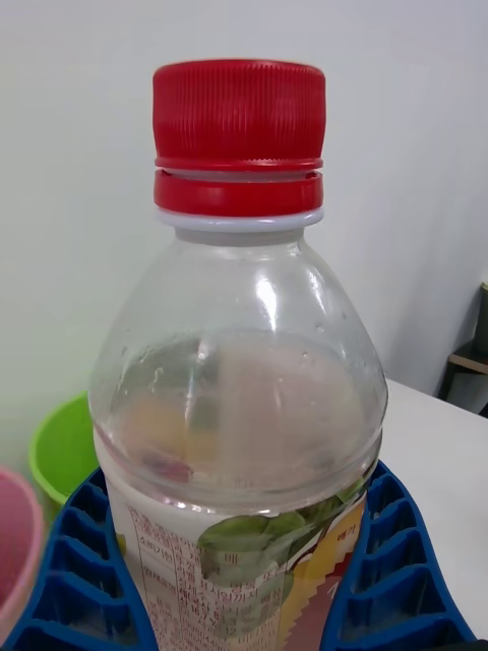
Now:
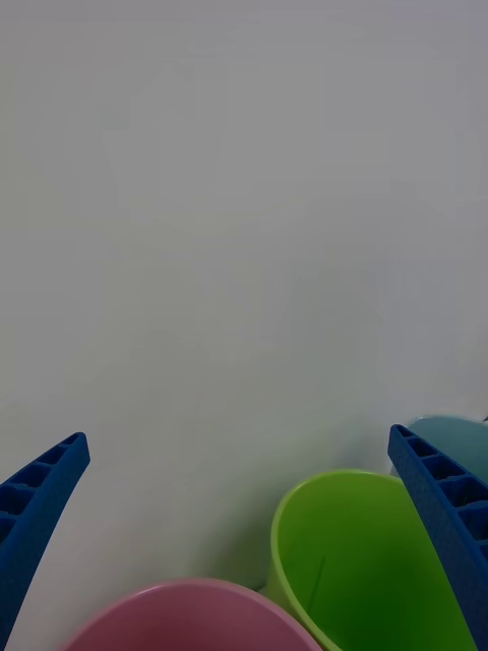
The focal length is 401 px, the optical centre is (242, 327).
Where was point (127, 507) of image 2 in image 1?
out of view
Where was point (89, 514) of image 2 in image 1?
out of view
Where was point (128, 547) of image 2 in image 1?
out of view
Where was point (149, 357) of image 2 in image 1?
out of view
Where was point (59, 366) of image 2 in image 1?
out of view
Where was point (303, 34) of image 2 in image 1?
out of view
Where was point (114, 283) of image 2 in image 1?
out of view
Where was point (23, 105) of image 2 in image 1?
out of view
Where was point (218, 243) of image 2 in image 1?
out of view
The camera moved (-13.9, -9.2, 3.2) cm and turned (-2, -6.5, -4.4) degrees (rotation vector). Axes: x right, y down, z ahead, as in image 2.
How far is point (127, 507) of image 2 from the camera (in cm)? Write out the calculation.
Same point in image 1: out of view, so can't triangulate
Depth by eye ≈ 31.0 cm
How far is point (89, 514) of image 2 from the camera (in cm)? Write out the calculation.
Same point in image 1: out of view, so can't triangulate
Depth by eye ≈ 29.3 cm
